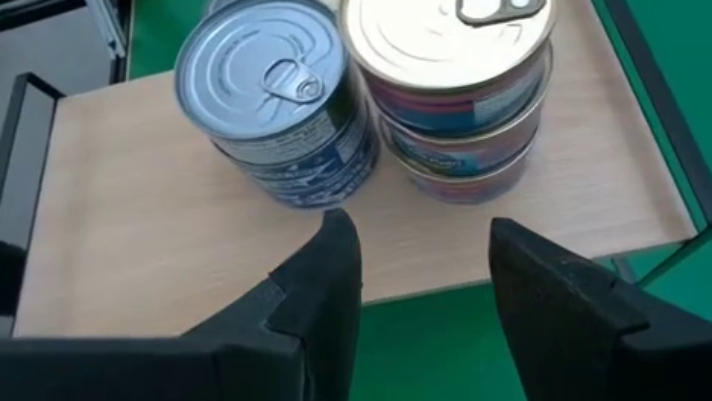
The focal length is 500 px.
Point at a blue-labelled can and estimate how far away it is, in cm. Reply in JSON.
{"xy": [267, 93], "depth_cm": 22.8}
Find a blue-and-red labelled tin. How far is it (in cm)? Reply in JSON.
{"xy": [453, 157], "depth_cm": 22.6}
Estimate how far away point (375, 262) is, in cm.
27.8
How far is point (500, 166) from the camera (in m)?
0.24
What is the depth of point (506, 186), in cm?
27.0
